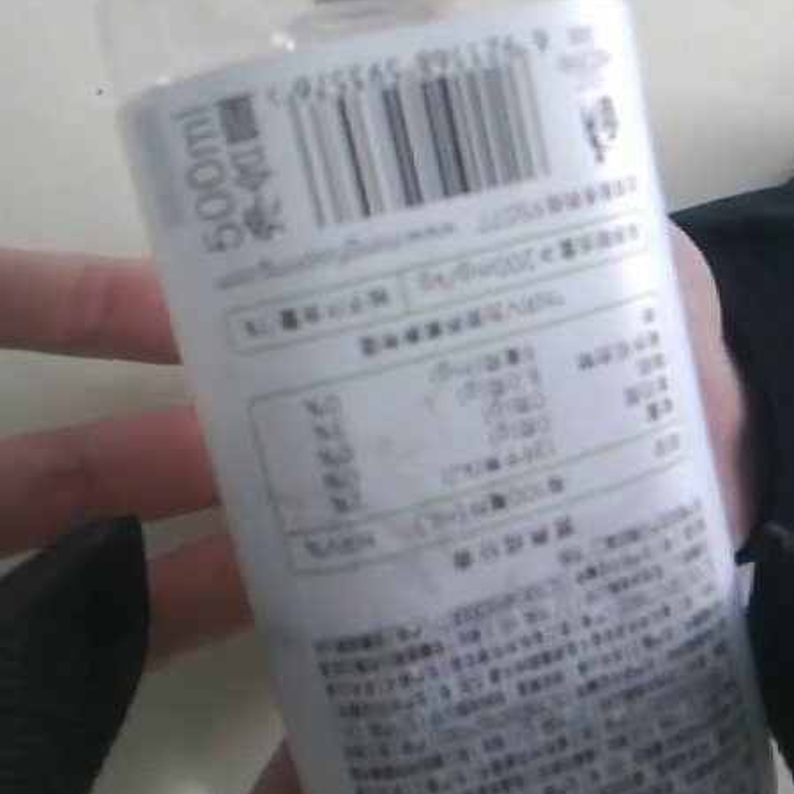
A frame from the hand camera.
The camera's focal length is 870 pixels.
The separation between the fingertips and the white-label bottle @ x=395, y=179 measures 0.06 m.
